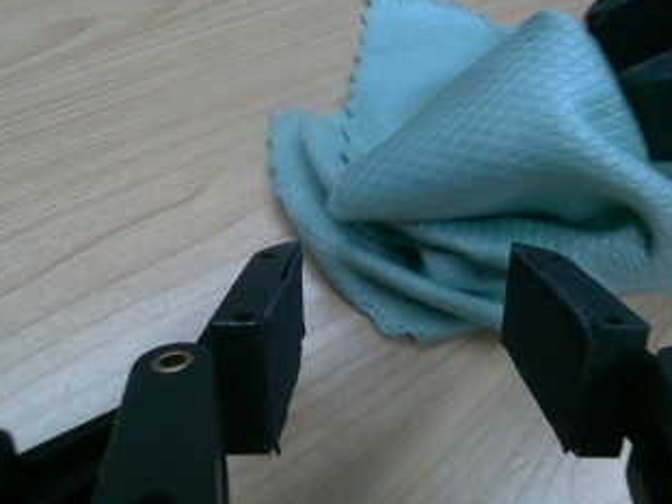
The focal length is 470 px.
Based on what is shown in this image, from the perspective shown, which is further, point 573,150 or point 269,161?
point 269,161

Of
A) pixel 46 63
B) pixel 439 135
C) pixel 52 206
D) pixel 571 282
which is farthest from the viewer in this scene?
pixel 46 63

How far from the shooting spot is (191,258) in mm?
133

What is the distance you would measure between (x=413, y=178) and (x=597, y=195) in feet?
0.126

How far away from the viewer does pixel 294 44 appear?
0.189 metres

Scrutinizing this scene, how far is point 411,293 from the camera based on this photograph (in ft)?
0.412

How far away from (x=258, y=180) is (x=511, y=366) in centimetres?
9.3

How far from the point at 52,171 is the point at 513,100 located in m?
0.131

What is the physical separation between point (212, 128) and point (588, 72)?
11.5 centimetres

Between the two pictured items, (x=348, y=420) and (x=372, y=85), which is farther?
(x=372, y=85)

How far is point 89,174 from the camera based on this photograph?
145 millimetres

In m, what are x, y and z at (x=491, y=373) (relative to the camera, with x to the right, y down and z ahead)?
(0.042, 0.032, 0.124)

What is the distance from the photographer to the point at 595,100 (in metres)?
0.091

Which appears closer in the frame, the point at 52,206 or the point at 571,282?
the point at 571,282

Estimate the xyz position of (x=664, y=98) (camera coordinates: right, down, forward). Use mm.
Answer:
(64, -30, 87)

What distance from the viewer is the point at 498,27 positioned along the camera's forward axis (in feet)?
0.682

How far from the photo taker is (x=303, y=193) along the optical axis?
5.63 inches

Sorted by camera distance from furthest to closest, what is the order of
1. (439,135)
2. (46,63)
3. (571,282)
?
(46,63)
(439,135)
(571,282)

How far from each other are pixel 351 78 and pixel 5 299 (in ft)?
0.437

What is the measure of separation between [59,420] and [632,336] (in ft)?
0.381

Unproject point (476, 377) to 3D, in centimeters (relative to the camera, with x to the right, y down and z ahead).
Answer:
(3.7, 3.3, 12.2)

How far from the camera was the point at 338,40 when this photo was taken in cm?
19.3

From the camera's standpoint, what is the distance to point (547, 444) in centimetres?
11.5
